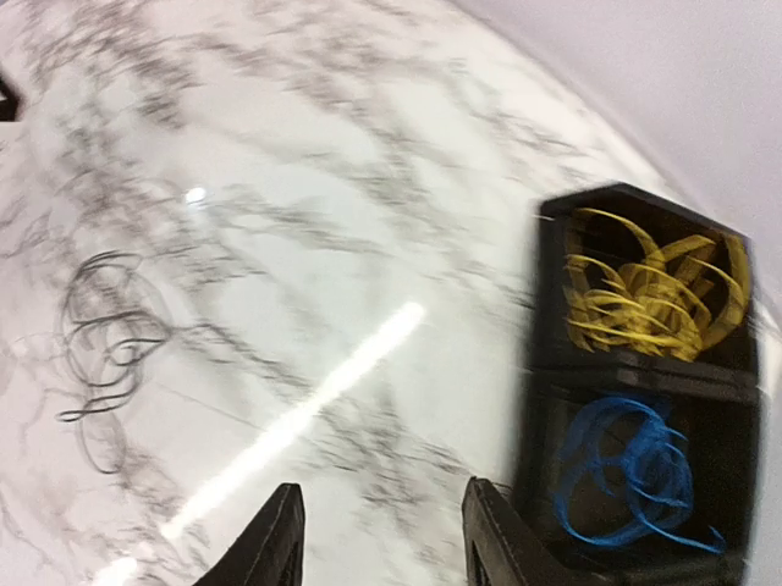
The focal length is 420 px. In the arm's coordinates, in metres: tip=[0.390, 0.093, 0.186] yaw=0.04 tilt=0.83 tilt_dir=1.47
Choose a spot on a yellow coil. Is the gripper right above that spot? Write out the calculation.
Yellow coil: at (648, 310)
Where the gripper would land: (343, 467)
Error right in the picture ~ 0.226 m
Error up in the picture ~ 0.097 m
Picture right, in the arm's axes = (cos(yaw), sin(yaw)) = (cos(0.04), sin(0.04)) = (0.999, 0.040)
Picture up, in the arm's axes = (-sin(yaw), cos(yaw)) = (-0.040, 0.999)
Move = error right * picture right + error up * picture up = 0.226 * (0.999, 0.040) + 0.097 * (-0.040, 0.999) = (0.222, 0.106) m
New position = tip + move = (0.390, 0.093) + (0.222, 0.106) = (0.612, 0.199) m
Length of the move = sqrt(0.222**2 + 0.106**2) = 0.246 m
Lined up (within 0.02 m)? 0.246 >= 0.02, so no
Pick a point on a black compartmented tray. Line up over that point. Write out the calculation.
Black compartmented tray: at (617, 249)
Where the gripper would land: (343, 467)
Error right in the picture ~ 0.209 m
Error up in the picture ~ 0.147 m
Picture right, in the arm's axes = (cos(yaw), sin(yaw)) = (cos(0.04), sin(0.04)) = (0.999, 0.040)
Picture up, in the arm's axes = (-sin(yaw), cos(yaw)) = (-0.040, 0.999)
Move = error right * picture right + error up * picture up = 0.209 * (0.999, 0.040) + 0.147 * (-0.040, 0.999) = (0.203, 0.155) m
New position = tip + move = (0.390, 0.093) + (0.203, 0.155) = (0.593, 0.248) m
Length of the move = sqrt(0.203**2 + 0.155**2) = 0.255 m
Lined up before the move (within 0.02 m)? 0.255 >= 0.02, so no
